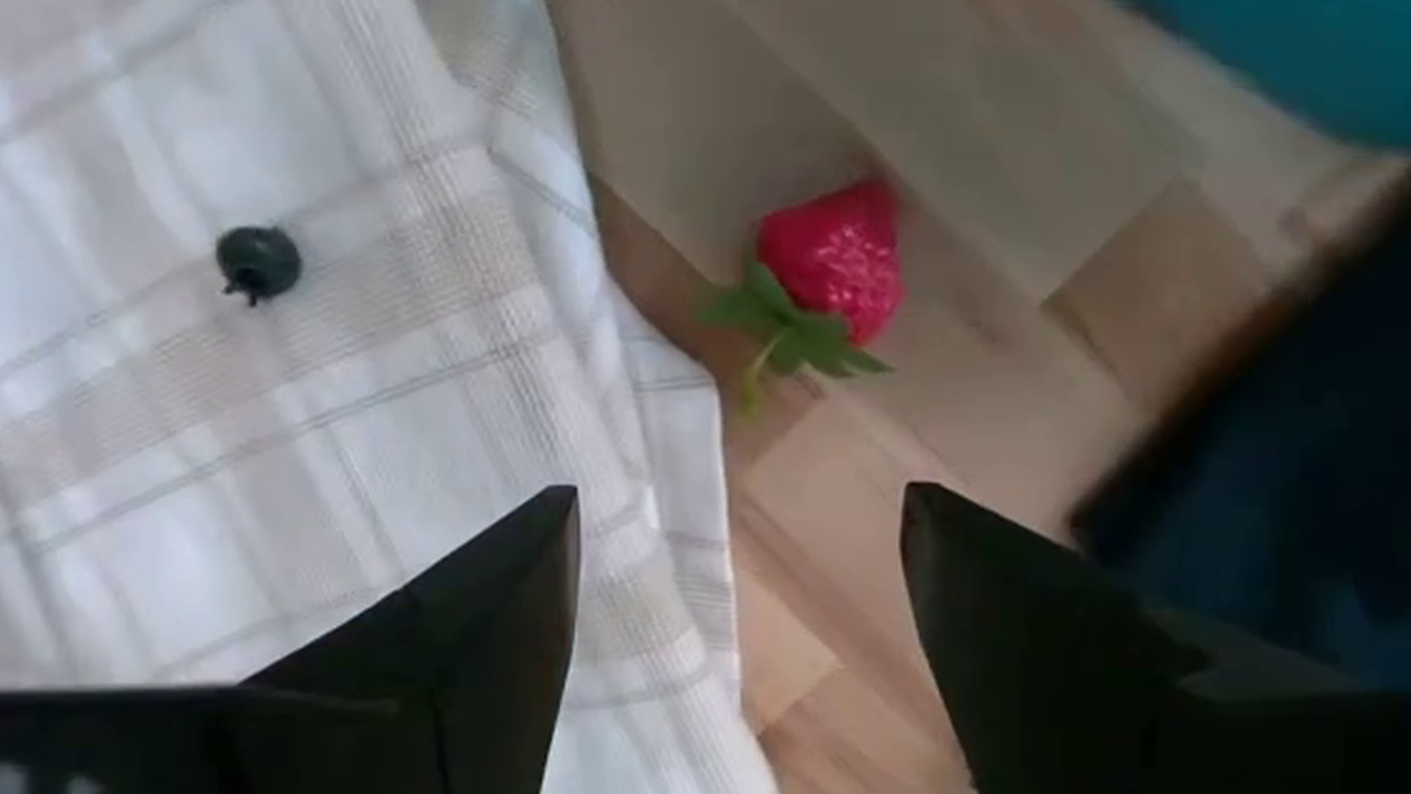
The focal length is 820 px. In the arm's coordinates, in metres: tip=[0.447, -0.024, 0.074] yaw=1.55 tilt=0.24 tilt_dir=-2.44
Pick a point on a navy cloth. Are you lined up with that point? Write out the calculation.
Navy cloth: pixel (1279, 523)
Where the gripper would land: (777, 400)
Gap right in the picture ≈ 0.105 m
Gap up in the picture ≈ -0.022 m
Picture right, in the arm's axes = (cos(yaw), sin(yaw)) = (cos(1.55), sin(1.55)) = (0.021, 1.000)
Picture up, in the arm's axes = (-sin(yaw), cos(yaw)) = (-1.000, 0.021)
Move = gap right · picture right + gap up · picture up = 0.105 · (0.021, 1.000) + (-0.022) · (-1.000, 0.021) = (0.024, 0.105) m
Target = tip + move = (0.447, -0.024) + (0.024, 0.105) = (0.471, 0.081) m
Length of the move = √(0.024² + 0.105²) = 0.108 m
Lined up (within 0.02 m)? 0.108 ≥ 0.02, so no
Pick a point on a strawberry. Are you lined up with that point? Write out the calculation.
Strawberry: pixel (817, 297)
Where the gripper would land: (777, 400)
Gap right in the picture ≈ 0.008 m
Gap up in the picture ≈ 0.026 m
Picture right, in the arm's axes = (cos(yaw), sin(yaw)) = (cos(1.55), sin(1.55)) = (0.021, 1.000)
Picture up, in the arm's axes = (-sin(yaw), cos(yaw)) = (-1.000, 0.021)
Move = gap right · picture right + gap up · picture up = 0.008 · (0.021, 1.000) + 0.026 · (-1.000, 0.021) = (-0.026, 0.009) m
Target = tip + move = (0.447, -0.024) + (-0.026, 0.009) = (0.421, -0.015) m
Length of the move = √((-0.026)² + 0.009²) = 0.028 m
Lined up (within 0.02 m)? 0.028 ≥ 0.02, so no
